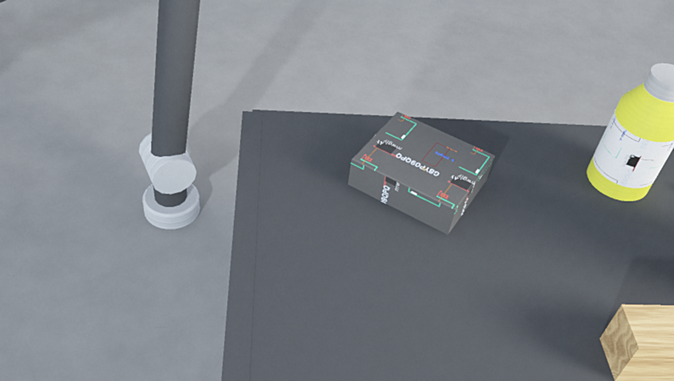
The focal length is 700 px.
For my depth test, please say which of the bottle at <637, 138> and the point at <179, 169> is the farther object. I'd go with the point at <179, 169>.
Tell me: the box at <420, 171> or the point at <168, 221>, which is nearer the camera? The nearer one is the box at <420, 171>.
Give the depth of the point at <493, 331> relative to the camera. 465 millimeters or so.
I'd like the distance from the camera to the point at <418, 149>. Estimated at 544 millimeters.
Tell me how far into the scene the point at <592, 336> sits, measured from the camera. Estimated at 470 millimeters.
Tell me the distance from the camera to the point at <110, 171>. Depth: 1202 millimeters.
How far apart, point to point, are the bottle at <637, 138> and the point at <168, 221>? Roughly 762 millimeters.
